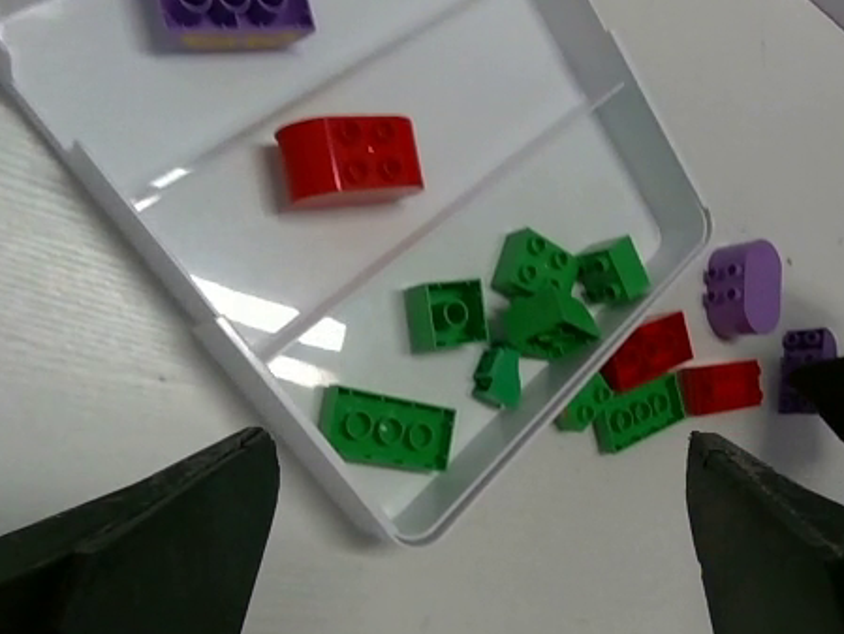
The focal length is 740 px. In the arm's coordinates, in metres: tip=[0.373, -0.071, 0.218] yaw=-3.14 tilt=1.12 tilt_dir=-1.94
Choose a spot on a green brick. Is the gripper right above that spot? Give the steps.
Green brick: at (371, 427)
Going straight down, the gripper lands at: (208, 445)
Error right in the image: about 0.068 m
Error up in the image: about 0.008 m
Image right, in the arm's axes = (cos(yaw), sin(yaw)) = (cos(-3.14), sin(-3.14)) = (-1.000, -0.002)
Image up, in the arm's axes = (-sin(yaw), cos(yaw)) = (0.002, -1.000)
Move = error right * image right + error up * image up = 0.068 * (-1.000, -0.002) + 0.008 * (0.002, -1.000) = (-0.068, -0.008) m
Goal = tip + move = (0.373, -0.071) + (-0.068, -0.008) = (0.305, -0.079) m
Length of the move = sqrt((-0.068)^2 + (-0.008)^2) = 0.068 m
Lined up (within 0.02 m)? 0.068 >= 0.02, so no
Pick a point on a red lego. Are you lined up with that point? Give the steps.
Red lego: at (341, 160)
Going straight down, the gripper lands at: (208, 445)
Error right in the image: about 0.036 m
Error up in the image: about 0.118 m
Image right, in the arm's axes = (cos(yaw), sin(yaw)) = (cos(-3.14), sin(-3.14)) = (-1.000, -0.002)
Image up, in the arm's axes = (-sin(yaw), cos(yaw)) = (0.002, -1.000)
Move = error right * image right + error up * image up = 0.036 * (-1.000, -0.002) + 0.118 * (0.002, -1.000) = (-0.036, -0.118) m
Goal = tip + move = (0.373, -0.071) + (-0.036, -0.118) = (0.337, -0.189) m
Length of the move = sqrt((-0.036)^2 + (-0.118)^2) = 0.123 m
Lined up (within 0.02 m)? 0.123 >= 0.02, so no
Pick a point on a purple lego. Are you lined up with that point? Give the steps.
Purple lego: at (220, 0)
Going straight down, the gripper lands at: (208, 445)
Error right in the image: about -0.013 m
Error up in the image: about 0.179 m
Image right, in the arm's axes = (cos(yaw), sin(yaw)) = (cos(-3.14), sin(-3.14)) = (-1.000, -0.002)
Image up, in the arm's axes = (-sin(yaw), cos(yaw)) = (0.002, -1.000)
Move = error right * image right + error up * image up = -0.013 * (-1.000, -0.002) + 0.179 * (0.002, -1.000) = (0.013, -0.179) m
Goal = tip + move = (0.373, -0.071) + (0.013, -0.179) = (0.386, -0.250) m
Length of the move = sqrt(0.013^2 + (-0.179)^2) = 0.179 m
Lined up (within 0.02 m)? 0.179 >= 0.02, so no
